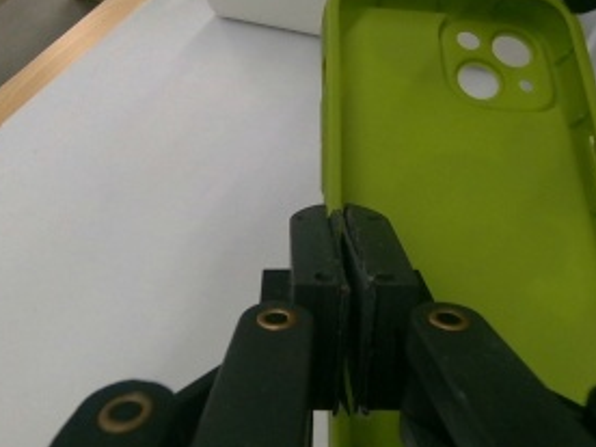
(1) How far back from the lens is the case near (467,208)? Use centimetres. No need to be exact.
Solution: In this image, the depth of the case near (467,208) is roughly 11 centimetres.
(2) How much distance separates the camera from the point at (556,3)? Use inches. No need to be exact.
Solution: The camera sees the point at (556,3) at a depth of 5 inches.
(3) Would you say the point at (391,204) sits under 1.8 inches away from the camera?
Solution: No.
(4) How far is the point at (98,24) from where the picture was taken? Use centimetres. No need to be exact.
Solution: In camera coordinates, the point at (98,24) has a depth of 48 centimetres.
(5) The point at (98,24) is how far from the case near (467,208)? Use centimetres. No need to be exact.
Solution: A string stretched from the case near (467,208) to the point at (98,24) would measure 49 centimetres.
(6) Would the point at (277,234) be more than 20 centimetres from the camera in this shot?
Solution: Yes.
